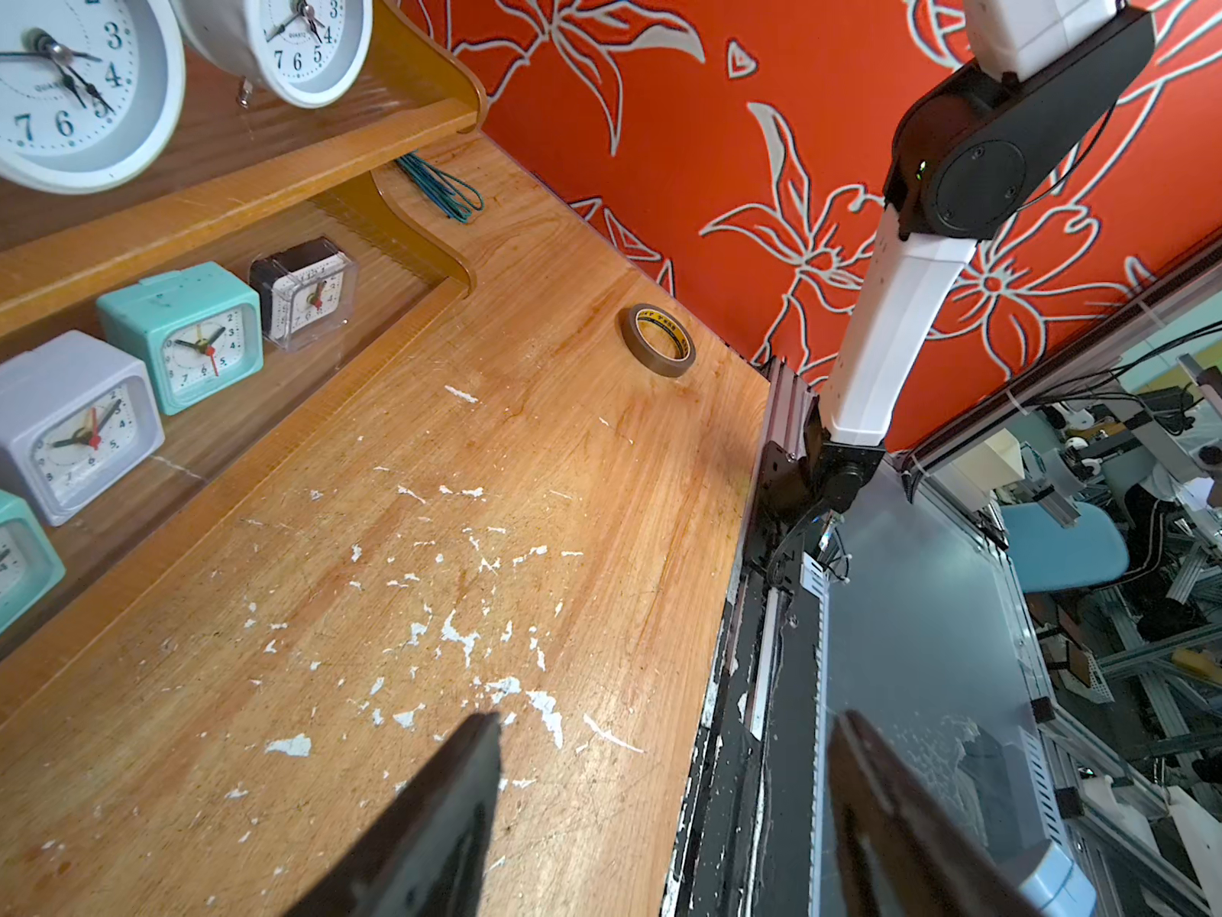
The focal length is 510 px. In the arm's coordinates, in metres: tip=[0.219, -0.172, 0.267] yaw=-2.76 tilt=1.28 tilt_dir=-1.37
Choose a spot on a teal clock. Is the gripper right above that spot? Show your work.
Teal clock: pixel (184, 319)
Where the gripper would land: (380, 877)
Offset right in the picture ≈ -0.182 m
Offset up in the picture ≈ 0.195 m
Picture right, in the arm's axes = (cos(yaw), sin(yaw)) = (cos(-2.76), sin(-2.76)) = (-0.928, -0.372)
Picture up, in the arm's axes = (-sin(yaw), cos(yaw)) = (0.372, -0.928)
Move = offset right · picture right + offset up · picture up = -0.182 · (-0.928, -0.372) + 0.195 · (0.372, -0.928) = (0.241, -0.113) m
Target = tip + move = (0.219, -0.172) + (0.241, -0.113) = (0.460, -0.285) m
Distance to move = √(0.241² + (-0.113)²) = 0.266 m
Lined up (within 0.02 m)? 0.266 ≥ 0.02, so no
